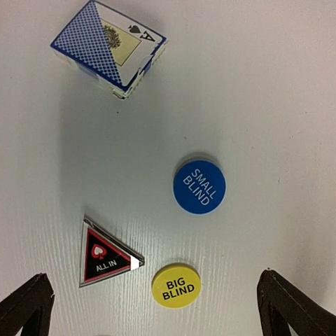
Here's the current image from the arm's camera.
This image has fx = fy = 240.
To fit around the blue button @ 199,186, the fingers should spread 0.05 m.
